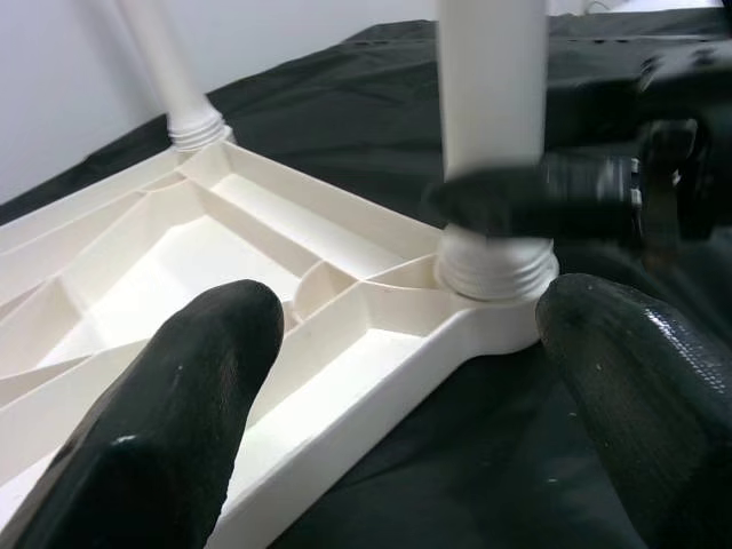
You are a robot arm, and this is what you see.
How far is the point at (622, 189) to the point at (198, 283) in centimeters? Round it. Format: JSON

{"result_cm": 24}

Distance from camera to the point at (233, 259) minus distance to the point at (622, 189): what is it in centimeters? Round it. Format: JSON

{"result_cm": 17}

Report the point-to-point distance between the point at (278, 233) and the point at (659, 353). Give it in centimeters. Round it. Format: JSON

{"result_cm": 24}

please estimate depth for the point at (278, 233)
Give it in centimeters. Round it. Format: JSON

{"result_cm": 29}

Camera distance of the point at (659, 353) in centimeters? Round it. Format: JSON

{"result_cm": 6}

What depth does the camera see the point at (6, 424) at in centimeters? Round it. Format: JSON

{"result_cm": 20}

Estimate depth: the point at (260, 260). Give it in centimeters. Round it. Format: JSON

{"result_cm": 30}

